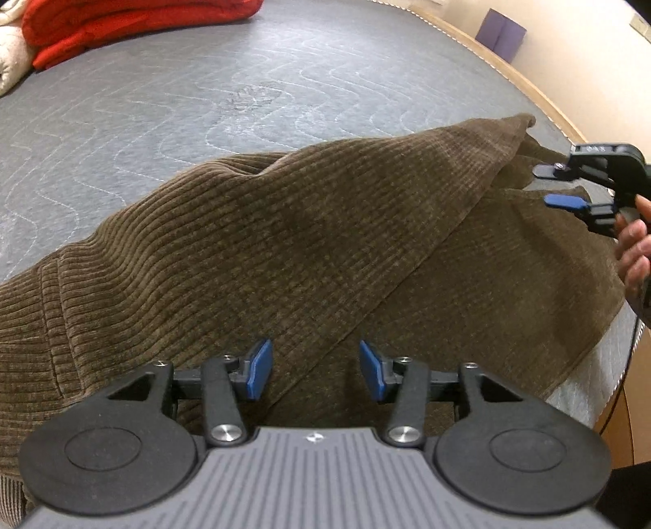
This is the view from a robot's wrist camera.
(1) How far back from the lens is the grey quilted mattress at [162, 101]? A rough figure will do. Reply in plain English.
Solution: I'd estimate 320 millimeters.
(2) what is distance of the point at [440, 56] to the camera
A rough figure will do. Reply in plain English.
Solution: About 647 millimeters.
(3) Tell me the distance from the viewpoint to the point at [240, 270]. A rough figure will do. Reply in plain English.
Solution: Around 177 millimeters.
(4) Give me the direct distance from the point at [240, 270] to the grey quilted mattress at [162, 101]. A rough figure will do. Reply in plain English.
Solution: It comes to 307 millimeters.
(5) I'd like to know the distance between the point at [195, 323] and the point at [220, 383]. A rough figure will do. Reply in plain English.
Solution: 87 millimeters or so.
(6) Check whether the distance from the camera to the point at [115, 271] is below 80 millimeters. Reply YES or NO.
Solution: NO
